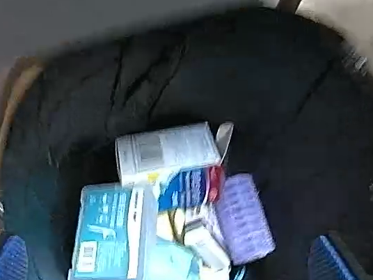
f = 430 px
The longest visible dimension of the purple hair roller at 243,221 is 7.9 cm.
The depth of the purple hair roller at 243,221 is 36.2 cm.
To fit around the purple hair roller at 243,221, the fingers should spread 4.2 cm.
The z-distance from the camera to the blue dental floss box at 111,242 is 28.3 cm.
